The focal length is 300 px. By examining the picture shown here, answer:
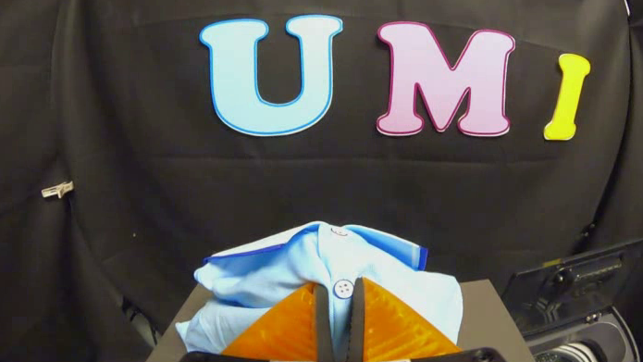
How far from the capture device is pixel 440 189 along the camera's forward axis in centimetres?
74.2

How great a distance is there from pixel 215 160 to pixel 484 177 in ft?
2.27

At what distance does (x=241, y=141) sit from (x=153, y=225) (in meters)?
0.41

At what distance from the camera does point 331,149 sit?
696 millimetres

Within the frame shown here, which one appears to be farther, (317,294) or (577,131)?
(577,131)

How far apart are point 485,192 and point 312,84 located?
1.833 feet

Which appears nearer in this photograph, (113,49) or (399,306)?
(399,306)

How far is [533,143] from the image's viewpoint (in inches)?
27.18

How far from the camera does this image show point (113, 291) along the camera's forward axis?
0.80 metres

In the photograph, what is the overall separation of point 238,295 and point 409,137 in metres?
0.62

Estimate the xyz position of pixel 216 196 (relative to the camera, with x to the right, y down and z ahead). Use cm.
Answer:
(-26.4, 4.8, 73.6)

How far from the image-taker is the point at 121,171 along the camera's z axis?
0.70 m

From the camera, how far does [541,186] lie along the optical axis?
29.09 inches

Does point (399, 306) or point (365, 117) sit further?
point (365, 117)

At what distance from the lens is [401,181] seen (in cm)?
73.3

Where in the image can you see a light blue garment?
(310, 263)

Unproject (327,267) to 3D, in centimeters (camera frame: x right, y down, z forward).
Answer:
(0.3, 4.9, 14.4)

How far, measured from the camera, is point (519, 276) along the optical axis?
32.7cm

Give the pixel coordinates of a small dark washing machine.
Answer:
(601, 360)
